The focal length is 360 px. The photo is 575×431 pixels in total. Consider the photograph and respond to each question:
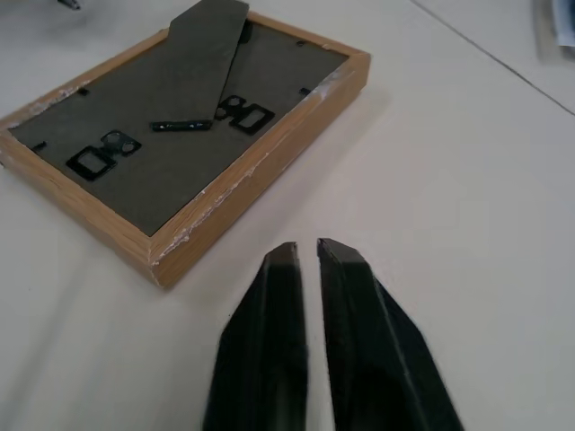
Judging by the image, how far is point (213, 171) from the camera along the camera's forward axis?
0.483 feet

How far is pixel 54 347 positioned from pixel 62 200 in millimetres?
57

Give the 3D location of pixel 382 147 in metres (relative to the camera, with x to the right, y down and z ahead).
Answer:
(0.053, -0.036, 0.190)

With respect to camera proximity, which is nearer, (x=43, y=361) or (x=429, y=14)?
(x=43, y=361)

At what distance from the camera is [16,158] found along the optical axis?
0.506ft

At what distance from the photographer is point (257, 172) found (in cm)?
15.2

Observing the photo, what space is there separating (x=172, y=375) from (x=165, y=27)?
0.774 ft

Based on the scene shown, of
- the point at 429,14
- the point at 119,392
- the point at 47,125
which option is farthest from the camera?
the point at 429,14

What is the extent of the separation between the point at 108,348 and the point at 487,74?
26.2 cm

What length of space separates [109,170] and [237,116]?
0.062 meters

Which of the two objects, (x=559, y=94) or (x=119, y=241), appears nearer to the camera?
(x=119, y=241)

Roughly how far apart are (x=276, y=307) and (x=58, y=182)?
0.124 metres

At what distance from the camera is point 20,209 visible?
16.7 cm

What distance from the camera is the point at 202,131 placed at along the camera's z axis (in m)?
0.162

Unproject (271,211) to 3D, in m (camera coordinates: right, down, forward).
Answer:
(-0.005, -0.002, 0.165)

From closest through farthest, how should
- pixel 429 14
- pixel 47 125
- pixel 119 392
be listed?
pixel 119 392 < pixel 47 125 < pixel 429 14

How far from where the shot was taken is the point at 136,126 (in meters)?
0.165

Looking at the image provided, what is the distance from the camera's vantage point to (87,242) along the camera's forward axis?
0.155 metres

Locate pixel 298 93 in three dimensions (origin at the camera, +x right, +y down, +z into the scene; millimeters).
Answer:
(8, -61, 178)

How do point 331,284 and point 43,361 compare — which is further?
point 43,361

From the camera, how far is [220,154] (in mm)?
153

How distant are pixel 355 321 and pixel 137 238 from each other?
93mm

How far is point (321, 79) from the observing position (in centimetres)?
18.5
